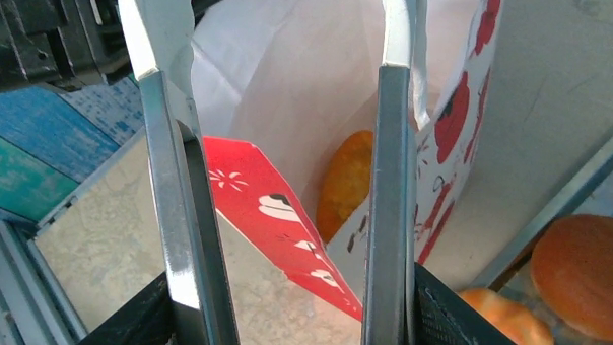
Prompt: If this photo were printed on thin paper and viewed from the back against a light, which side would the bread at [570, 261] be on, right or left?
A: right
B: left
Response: B

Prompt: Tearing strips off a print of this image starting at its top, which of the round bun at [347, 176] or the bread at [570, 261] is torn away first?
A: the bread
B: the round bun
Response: B

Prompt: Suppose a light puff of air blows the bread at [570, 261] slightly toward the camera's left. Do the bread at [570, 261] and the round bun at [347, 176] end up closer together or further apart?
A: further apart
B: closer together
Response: B

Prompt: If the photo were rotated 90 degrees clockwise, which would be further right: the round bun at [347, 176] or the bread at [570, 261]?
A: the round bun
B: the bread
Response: A

